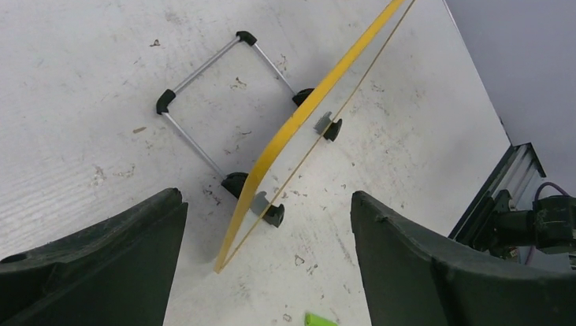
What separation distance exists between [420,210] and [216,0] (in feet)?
1.35

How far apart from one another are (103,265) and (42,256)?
0.01 metres

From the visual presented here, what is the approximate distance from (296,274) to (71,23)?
32.7 cm

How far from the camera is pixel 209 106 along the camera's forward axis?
1.158 feet

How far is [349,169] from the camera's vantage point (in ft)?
1.49

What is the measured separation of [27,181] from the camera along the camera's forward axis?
0.819 ft

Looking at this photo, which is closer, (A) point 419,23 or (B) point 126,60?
(B) point 126,60

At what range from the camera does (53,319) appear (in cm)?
6.4

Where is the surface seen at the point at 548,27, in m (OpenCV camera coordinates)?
(0.529, -0.274, 0.696)

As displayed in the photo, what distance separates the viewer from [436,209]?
552 mm

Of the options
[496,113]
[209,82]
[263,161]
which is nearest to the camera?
[263,161]

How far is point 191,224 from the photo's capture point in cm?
31.7

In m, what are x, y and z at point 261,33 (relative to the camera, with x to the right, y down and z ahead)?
(-0.033, -0.159, 0.414)

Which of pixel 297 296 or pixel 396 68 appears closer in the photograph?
pixel 297 296

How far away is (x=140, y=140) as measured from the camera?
0.30 meters

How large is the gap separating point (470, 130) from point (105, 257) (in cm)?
71.9

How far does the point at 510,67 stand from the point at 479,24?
120 millimetres

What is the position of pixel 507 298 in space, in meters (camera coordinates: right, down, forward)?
(0.030, 0.019, 0.048)

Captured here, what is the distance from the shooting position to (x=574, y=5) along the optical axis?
65.9 cm

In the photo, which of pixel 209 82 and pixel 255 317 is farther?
pixel 209 82

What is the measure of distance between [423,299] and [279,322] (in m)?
0.31

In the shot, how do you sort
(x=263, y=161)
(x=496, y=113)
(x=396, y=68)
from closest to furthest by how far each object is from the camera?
(x=263, y=161)
(x=396, y=68)
(x=496, y=113)

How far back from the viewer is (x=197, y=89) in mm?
349
